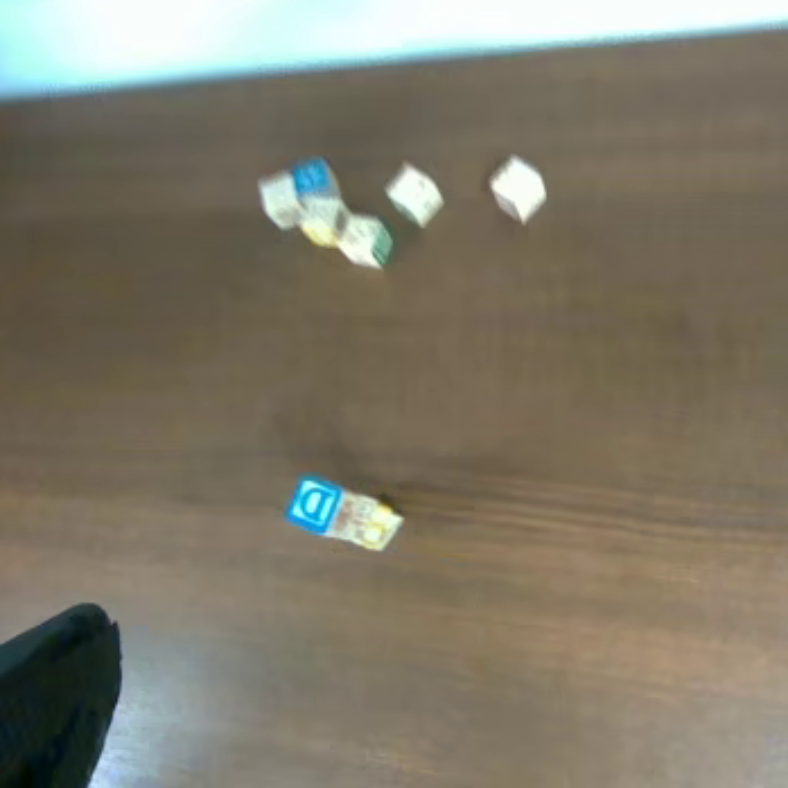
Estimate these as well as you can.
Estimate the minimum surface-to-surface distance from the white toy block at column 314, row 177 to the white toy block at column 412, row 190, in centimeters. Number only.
5.0
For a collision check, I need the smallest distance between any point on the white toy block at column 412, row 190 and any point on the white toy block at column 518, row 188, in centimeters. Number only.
4.7
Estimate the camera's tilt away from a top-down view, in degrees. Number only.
26
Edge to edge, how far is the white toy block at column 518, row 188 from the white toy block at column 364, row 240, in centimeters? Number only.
9.0
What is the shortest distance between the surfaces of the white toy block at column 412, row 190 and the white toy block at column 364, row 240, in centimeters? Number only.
2.1
